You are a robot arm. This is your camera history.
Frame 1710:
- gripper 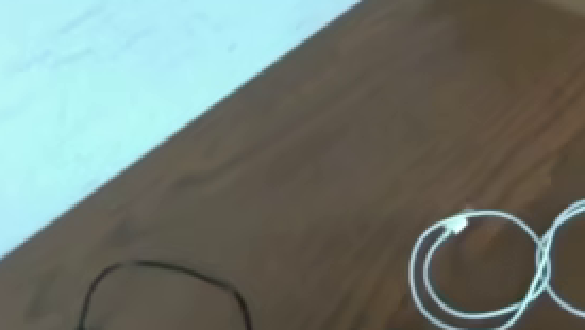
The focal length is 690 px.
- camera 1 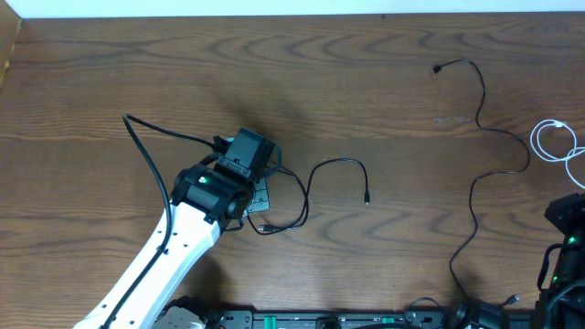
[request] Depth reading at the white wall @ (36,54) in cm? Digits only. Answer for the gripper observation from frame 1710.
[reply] 62.7
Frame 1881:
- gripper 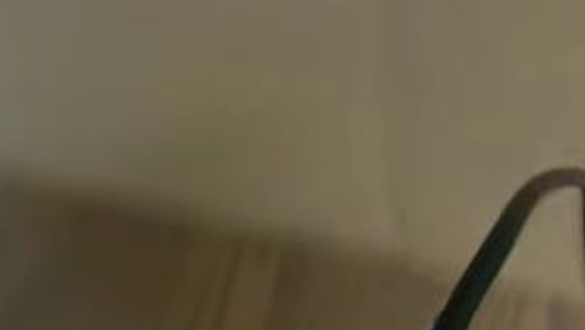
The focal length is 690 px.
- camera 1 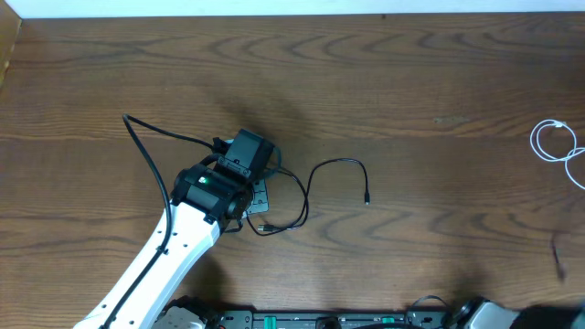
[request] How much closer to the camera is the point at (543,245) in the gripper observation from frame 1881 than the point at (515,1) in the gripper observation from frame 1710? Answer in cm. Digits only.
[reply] 26.3
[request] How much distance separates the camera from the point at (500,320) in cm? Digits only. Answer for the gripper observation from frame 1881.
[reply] 45.7
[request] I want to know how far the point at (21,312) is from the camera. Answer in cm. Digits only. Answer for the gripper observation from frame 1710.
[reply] 63.9
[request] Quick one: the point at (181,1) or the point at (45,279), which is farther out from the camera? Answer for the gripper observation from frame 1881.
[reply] point at (45,279)
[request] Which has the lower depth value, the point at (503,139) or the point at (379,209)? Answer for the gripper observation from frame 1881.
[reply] point at (503,139)
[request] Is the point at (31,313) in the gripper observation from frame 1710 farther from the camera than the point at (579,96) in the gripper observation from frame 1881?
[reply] Yes
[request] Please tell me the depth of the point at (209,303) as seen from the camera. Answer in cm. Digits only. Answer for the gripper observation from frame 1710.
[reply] 56.6
